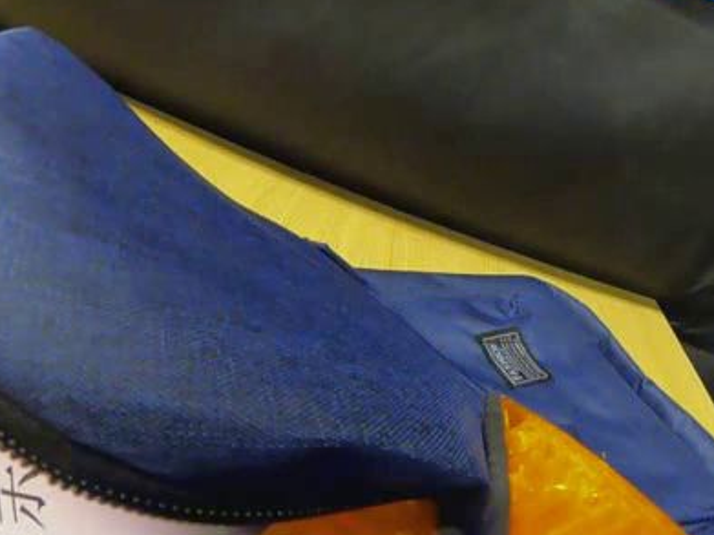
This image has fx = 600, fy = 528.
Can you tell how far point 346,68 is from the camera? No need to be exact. Approx. 49 cm.
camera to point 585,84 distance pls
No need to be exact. Approx. 46 cm.
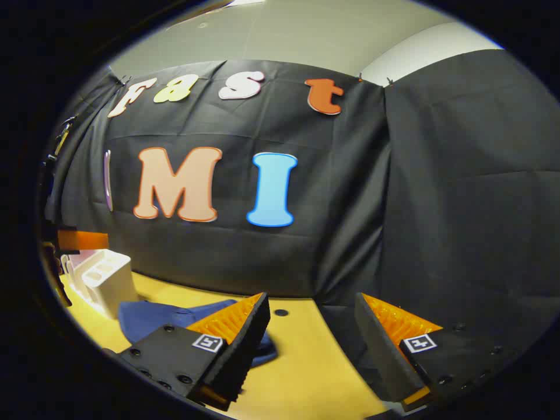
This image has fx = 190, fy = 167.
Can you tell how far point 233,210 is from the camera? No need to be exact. Approx. 69 cm.
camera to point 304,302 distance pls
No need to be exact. Approx. 65 cm.
